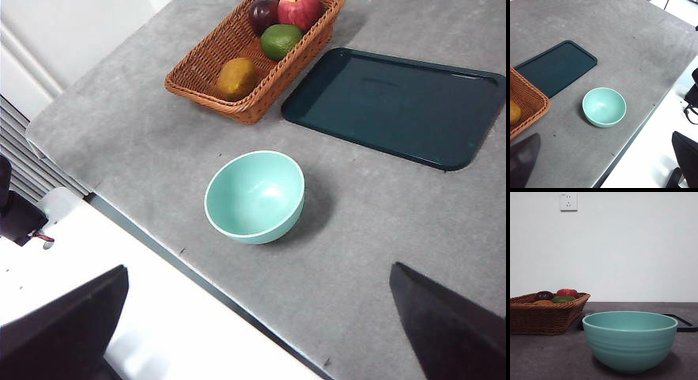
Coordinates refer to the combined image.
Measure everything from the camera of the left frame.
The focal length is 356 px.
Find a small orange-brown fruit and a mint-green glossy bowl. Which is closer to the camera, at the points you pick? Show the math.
Small orange-brown fruit: pixel (236, 76), depth ≈ 54.6 cm
Mint-green glossy bowl: pixel (256, 196), depth ≈ 46.5 cm
Comparison: 46.5 < 54.6
Closer: mint-green glossy bowl
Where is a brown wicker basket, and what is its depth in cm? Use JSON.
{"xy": [207, 80], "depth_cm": 63.5}
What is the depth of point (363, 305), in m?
0.35
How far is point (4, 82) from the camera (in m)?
1.26
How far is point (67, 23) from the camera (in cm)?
132.7
